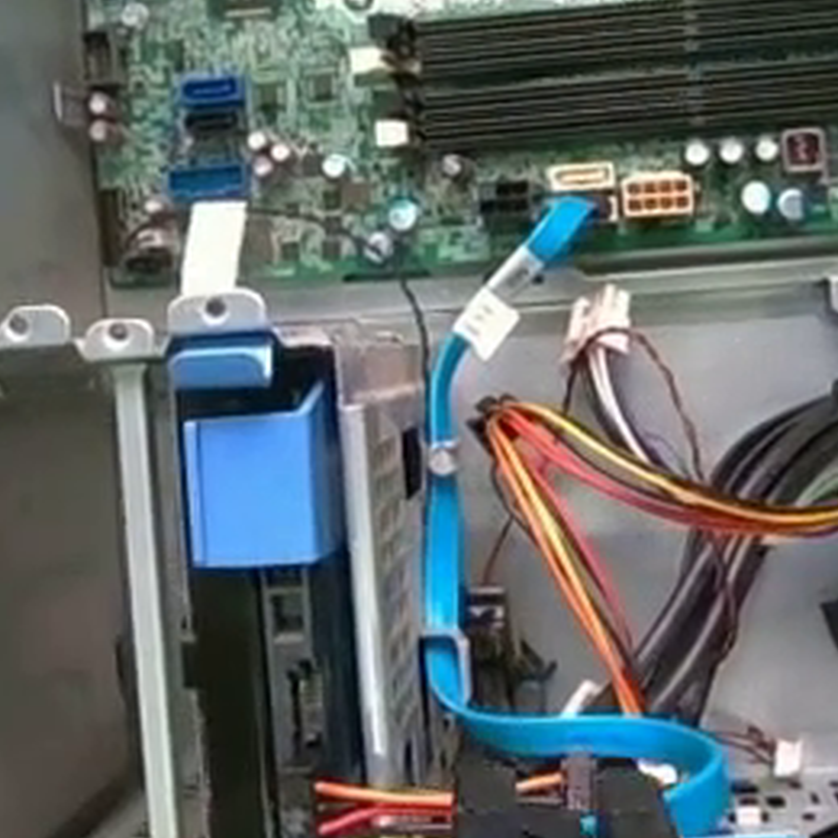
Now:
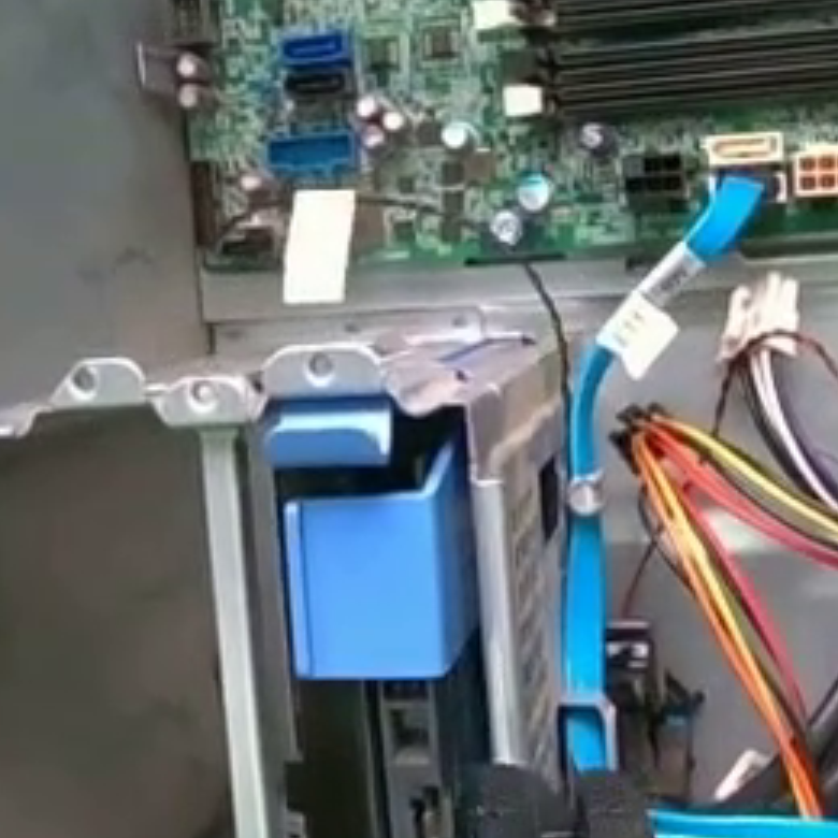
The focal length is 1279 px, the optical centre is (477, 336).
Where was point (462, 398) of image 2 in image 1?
[331, 343]
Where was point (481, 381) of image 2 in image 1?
[349, 340]
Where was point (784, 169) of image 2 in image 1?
[615, 193]
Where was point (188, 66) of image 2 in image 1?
[99, 104]
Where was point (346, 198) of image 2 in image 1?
[237, 209]
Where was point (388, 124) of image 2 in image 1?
[275, 155]
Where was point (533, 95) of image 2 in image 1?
[400, 129]
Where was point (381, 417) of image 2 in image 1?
[265, 349]
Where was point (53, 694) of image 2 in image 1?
out of view
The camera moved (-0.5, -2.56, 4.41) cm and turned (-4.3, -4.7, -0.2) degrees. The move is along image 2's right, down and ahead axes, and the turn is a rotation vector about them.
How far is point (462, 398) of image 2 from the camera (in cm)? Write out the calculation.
In image 1: (331, 343)
Lens distortion: small
With the camera's turn undone = (331, 343) rotated by (4.3, 4.7, 0.2) degrees = (437, 247)
Disparity in y = 247 - 398 = -151 px
Pixels from centre = 247 - 336 = -89 px
Depth = (focal length × move down - pixels from centre × move ahead) / disparity = (1279 × (-2.56) - (-89) × 4.41) / (-151) = (-3274.24 - (-392.49)) / (-151) = -2881.75 / (-151) = 19.1 cm
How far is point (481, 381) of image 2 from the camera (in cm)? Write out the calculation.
In image 1: (349, 340)
Lens distortion: small
With the camera's turn undone = (349, 340) rotated by (4.3, 4.7, 0.2) degrees = (454, 244)
Disparity in y = 244 - 381 = -137 px
Pixels from centre = 244 - 336 = -92 px
Depth = (focal length × move down - pixels from centre × move ahead) / disparity = (1279 × (-2.56) - (-92) × 4.41) / (-137) = (-3274.24 - (-405.72)) / (-137) = -2868.52 / (-137) = 20.9 cm
